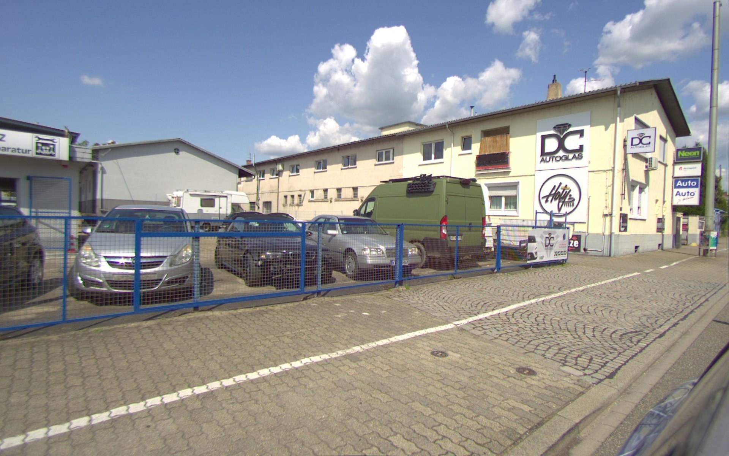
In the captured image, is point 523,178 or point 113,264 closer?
point 113,264

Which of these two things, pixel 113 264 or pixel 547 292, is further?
pixel 547 292

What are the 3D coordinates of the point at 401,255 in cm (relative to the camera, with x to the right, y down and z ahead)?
(86, 62, 768)

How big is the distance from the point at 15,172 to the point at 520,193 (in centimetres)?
2068

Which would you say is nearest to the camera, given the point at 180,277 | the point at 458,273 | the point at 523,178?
the point at 180,277

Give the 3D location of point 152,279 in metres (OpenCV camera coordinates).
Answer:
(-3.07, 0.80, 5.57)

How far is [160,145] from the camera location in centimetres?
3070

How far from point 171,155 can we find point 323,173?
41.7 feet

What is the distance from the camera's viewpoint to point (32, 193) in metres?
11.0

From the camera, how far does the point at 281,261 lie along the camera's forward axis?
5781mm

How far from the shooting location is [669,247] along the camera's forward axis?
2259 cm

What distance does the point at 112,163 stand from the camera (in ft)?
93.9

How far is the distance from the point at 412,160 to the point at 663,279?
17392 millimetres

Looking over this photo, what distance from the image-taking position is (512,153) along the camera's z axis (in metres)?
20.5

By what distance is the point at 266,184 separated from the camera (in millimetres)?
42555

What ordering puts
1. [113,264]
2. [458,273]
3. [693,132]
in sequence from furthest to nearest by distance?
1. [693,132]
2. [458,273]
3. [113,264]

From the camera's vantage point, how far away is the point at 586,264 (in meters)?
12.9

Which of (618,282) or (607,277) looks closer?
(618,282)

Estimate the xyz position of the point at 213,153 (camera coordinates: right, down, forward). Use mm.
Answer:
(-12841, -5943, 33044)

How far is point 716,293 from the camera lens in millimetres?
8299

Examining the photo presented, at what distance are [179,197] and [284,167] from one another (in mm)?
15252

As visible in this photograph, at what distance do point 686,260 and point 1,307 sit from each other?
2128 centimetres

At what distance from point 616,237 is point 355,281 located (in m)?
14.4
